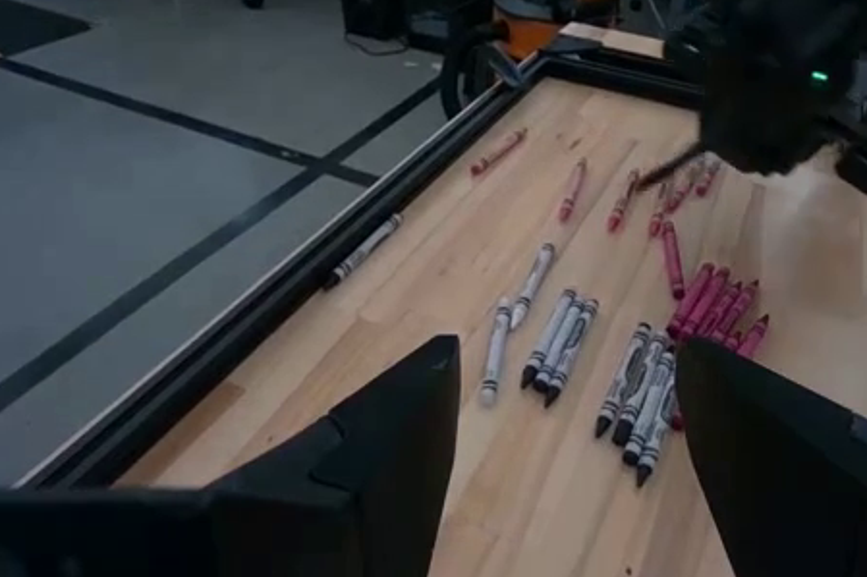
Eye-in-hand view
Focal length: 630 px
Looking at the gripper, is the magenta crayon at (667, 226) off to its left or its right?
Right.
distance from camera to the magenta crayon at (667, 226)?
About 0.488 meters.
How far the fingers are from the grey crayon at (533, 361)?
About 0.263 meters.
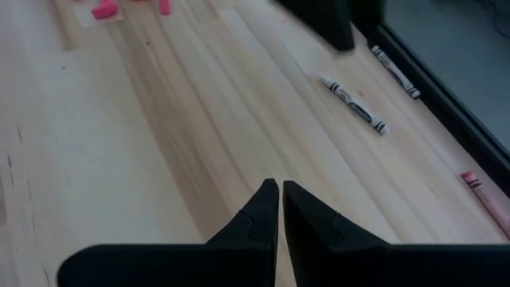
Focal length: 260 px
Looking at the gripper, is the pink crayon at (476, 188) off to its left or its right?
Right.
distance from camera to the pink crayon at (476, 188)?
About 0.248 meters.
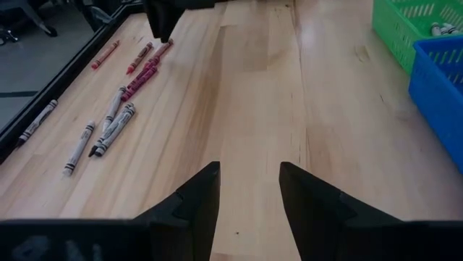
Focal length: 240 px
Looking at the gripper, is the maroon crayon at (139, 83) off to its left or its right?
Left.
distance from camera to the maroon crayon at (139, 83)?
About 0.359 meters.
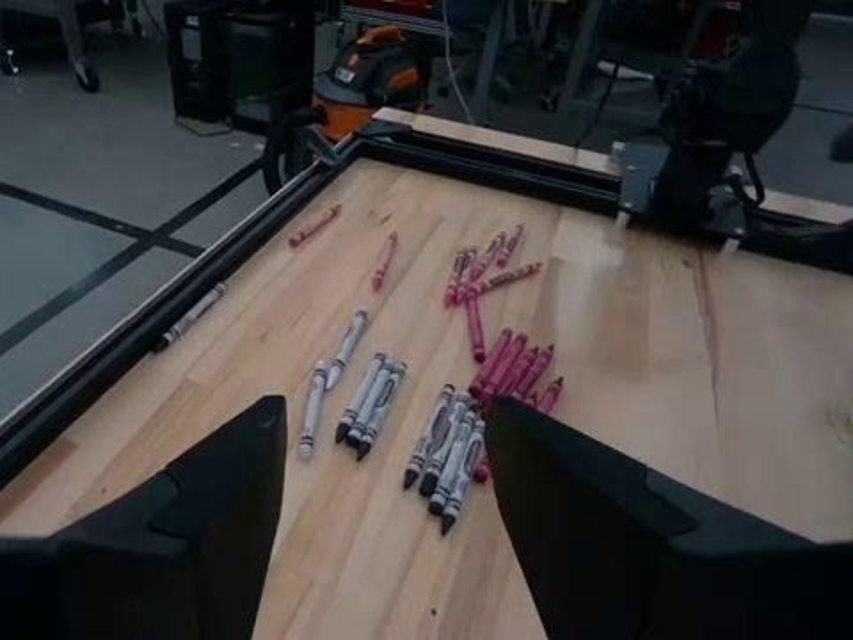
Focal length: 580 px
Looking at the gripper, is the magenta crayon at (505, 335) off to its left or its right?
Right.
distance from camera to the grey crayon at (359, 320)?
About 0.450 meters.
